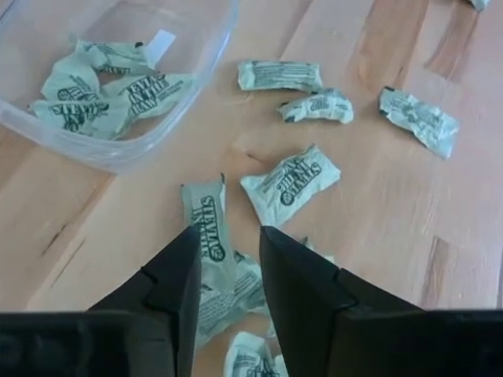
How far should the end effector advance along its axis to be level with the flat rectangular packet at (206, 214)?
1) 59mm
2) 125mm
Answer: 1
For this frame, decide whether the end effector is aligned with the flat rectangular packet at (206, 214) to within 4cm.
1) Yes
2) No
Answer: 1
